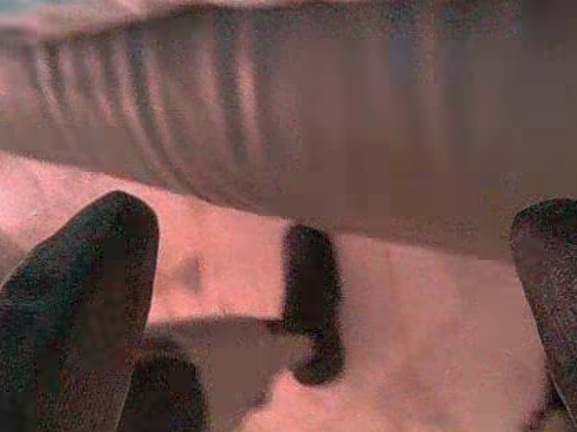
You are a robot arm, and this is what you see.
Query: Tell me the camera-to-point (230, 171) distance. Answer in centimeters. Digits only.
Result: 21.5
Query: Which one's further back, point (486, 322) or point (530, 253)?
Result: point (486, 322)
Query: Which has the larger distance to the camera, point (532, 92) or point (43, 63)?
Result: point (43, 63)
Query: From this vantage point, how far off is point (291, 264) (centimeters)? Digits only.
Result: 66.7
